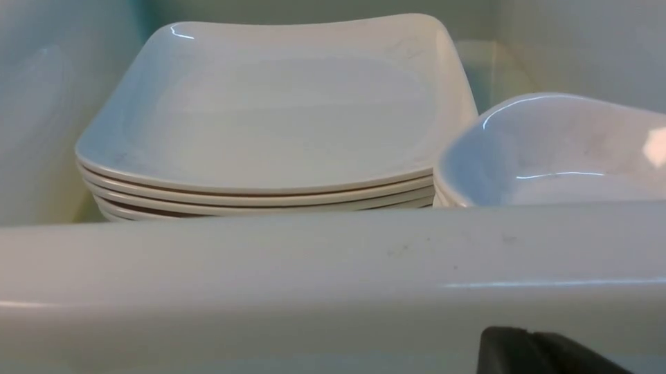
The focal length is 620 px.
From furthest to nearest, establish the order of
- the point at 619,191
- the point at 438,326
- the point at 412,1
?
the point at 412,1
the point at 619,191
the point at 438,326

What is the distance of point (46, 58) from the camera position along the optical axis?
370 mm

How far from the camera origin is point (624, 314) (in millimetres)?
122

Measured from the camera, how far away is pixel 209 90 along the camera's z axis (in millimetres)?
435

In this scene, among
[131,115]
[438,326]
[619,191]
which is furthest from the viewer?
[131,115]

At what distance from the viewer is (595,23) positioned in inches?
15.48

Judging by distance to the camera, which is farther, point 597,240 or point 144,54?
point 144,54

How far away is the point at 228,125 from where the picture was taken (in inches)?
15.50

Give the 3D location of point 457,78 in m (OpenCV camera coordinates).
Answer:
(0.078, -0.068, 0.401)

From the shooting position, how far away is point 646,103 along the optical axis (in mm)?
339

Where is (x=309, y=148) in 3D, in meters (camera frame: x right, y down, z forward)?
(-0.014, -0.023, 0.368)

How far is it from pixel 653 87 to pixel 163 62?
321mm

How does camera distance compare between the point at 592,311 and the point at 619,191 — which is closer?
the point at 592,311

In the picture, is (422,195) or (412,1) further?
(412,1)

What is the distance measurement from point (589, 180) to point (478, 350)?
0.571ft

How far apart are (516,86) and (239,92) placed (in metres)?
0.219

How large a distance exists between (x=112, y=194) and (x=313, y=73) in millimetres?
184

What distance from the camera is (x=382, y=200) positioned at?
1.050 feet

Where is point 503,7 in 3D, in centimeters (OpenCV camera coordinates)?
(14.4, -15.2, 54.8)

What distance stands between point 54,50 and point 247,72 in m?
0.133

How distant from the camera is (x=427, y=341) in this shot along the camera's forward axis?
0.122 meters

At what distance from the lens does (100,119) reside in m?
0.381
